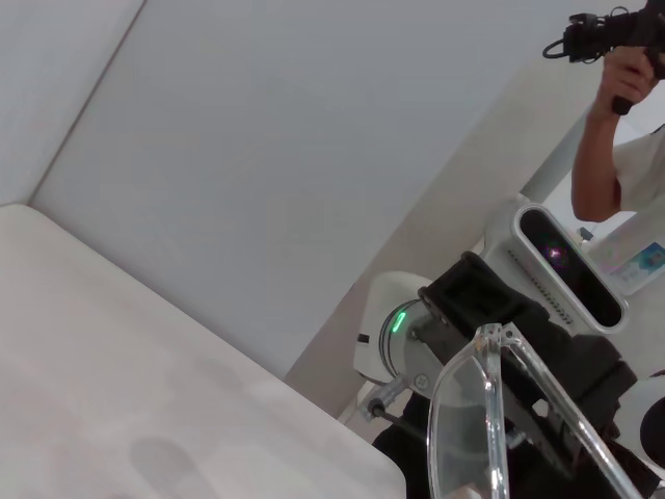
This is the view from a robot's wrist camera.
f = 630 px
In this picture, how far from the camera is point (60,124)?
74.4cm.
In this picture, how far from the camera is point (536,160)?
171.2cm.
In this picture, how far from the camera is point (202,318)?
81.0cm.
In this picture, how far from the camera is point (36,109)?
67.6cm.
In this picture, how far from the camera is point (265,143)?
75.6cm.
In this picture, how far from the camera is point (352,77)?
72.9cm.
